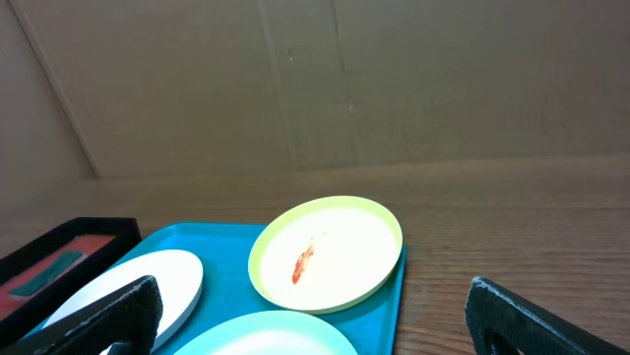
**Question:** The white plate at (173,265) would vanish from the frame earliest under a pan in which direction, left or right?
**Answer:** right

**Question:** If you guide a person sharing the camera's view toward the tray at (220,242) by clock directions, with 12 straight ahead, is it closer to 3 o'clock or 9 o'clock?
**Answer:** 9 o'clock

